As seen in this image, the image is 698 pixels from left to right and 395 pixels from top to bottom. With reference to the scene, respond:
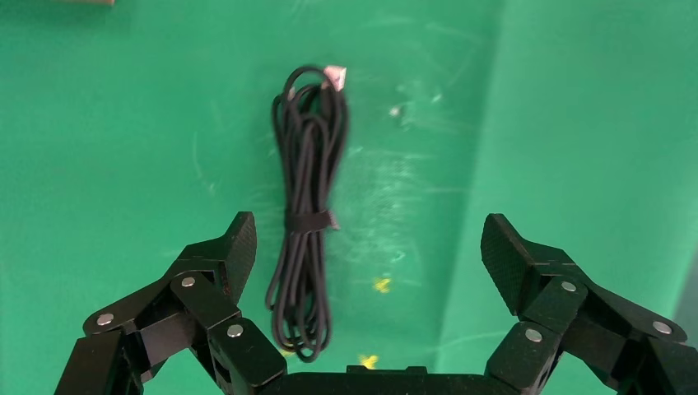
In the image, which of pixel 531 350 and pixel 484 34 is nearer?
pixel 531 350

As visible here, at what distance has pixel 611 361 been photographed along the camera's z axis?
0.099 metres

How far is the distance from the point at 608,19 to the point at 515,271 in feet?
0.536

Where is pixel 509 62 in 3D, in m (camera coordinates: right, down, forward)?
(0.091, -0.074, 0.196)

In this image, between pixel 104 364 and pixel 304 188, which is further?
pixel 304 188

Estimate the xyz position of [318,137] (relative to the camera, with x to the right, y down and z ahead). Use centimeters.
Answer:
(-1.4, -3.2, 18.9)

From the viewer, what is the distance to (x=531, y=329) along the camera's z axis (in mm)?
85

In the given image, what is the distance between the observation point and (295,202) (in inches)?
7.53

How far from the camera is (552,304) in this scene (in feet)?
0.311

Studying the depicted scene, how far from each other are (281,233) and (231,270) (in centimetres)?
8.5

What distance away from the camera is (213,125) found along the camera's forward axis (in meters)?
0.194

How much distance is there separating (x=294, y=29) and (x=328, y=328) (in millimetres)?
169

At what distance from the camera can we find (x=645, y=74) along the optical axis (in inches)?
7.96

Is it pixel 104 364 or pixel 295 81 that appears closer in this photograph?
pixel 104 364

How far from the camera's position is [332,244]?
0.212 metres

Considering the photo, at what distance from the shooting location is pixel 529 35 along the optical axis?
194mm

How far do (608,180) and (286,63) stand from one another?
0.199m

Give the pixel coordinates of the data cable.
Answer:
[309,214]
